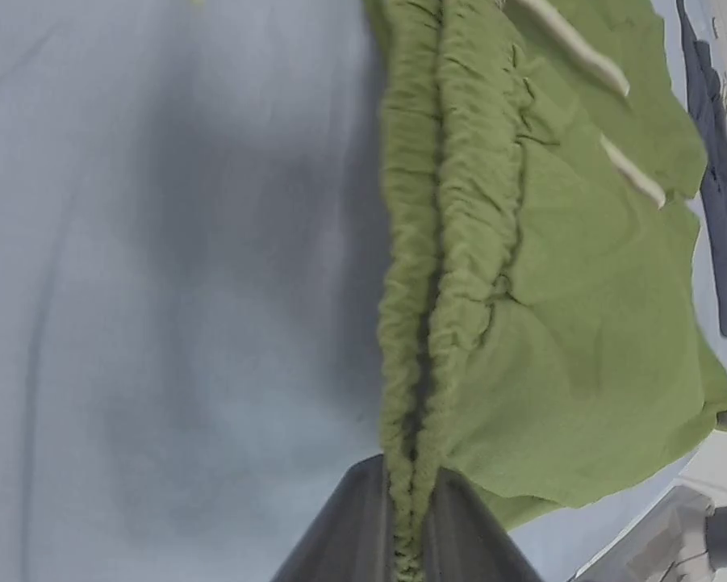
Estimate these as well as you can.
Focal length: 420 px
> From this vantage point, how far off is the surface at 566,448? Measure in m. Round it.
Looks like 0.13 meters.
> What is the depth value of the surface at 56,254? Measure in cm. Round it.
Roughly 9 centimeters from the viewpoint.
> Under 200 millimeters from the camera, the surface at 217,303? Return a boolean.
True
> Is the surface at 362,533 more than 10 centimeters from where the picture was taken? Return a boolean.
False
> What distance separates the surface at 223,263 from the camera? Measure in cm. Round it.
Looks like 11 centimeters.
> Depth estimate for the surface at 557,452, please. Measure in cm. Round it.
Estimated at 13 centimeters.
